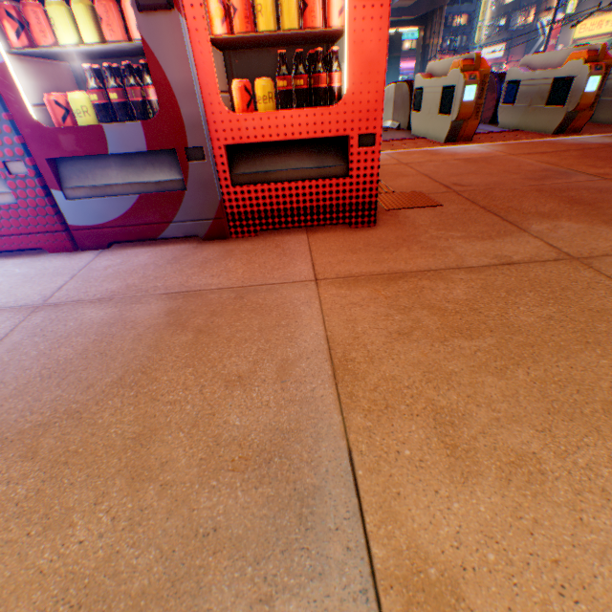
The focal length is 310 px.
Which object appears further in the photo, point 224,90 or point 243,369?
point 224,90

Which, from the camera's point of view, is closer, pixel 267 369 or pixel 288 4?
pixel 267 369

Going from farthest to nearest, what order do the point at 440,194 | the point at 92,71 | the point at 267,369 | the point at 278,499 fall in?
1. the point at 440,194
2. the point at 92,71
3. the point at 267,369
4. the point at 278,499

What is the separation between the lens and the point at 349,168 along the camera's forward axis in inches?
82.8

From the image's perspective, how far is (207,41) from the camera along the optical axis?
169cm

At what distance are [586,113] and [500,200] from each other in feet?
14.8

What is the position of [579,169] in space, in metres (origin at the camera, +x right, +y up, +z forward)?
(3.03, 1.51, 3.39)

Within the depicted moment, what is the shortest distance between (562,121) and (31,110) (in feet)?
23.5

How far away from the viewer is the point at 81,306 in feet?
5.41

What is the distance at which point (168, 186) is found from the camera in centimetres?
210

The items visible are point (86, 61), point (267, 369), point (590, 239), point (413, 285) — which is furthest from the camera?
point (86, 61)

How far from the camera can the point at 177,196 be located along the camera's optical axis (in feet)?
6.96

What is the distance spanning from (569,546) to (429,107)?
22.5ft

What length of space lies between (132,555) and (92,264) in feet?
6.36

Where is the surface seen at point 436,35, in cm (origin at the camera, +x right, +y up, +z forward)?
(1421, 2941, 3331)

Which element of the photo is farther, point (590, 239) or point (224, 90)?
point (224, 90)

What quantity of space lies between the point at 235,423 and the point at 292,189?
1674 mm

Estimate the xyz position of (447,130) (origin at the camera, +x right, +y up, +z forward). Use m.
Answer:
(2.41, 2.99, 5.22)

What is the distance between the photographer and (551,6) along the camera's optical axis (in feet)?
117

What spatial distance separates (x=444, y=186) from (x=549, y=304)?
84.3 inches

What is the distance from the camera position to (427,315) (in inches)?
55.2

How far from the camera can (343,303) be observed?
1.52 m

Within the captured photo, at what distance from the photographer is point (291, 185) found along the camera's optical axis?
214cm
